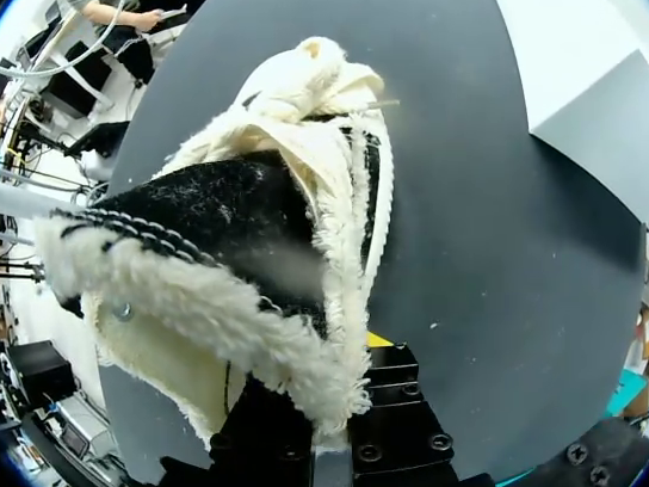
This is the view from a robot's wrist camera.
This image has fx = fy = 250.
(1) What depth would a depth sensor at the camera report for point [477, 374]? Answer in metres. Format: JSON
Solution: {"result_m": 0.140}
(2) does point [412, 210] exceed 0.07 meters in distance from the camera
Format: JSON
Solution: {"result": true}
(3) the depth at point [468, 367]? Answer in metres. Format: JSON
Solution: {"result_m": 0.141}
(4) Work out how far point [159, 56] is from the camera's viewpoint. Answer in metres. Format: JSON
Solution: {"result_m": 0.989}
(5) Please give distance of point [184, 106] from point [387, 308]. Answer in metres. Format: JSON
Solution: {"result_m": 0.219}
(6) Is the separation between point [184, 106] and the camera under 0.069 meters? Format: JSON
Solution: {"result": false}
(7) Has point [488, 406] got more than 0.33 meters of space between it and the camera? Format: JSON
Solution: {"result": false}
